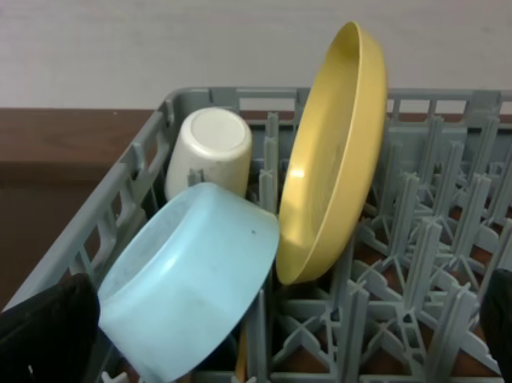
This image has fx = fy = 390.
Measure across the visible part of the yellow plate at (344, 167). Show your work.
Real size ≈ 14.8 cm
Edge pixels: (302, 280), (366, 34)
Apparent size = sqrt((366 - 302)^2 + (280 - 34)^2) = 254 px
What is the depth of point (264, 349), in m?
0.217
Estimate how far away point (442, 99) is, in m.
0.424
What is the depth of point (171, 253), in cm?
18.8
